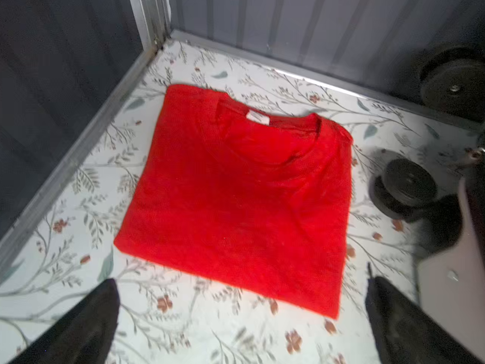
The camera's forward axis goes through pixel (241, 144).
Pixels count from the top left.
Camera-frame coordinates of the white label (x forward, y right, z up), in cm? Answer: (33.2, 1.4, 3.8)
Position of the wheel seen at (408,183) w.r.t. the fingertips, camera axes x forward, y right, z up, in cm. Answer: (18.9, 18.7, 1.3)
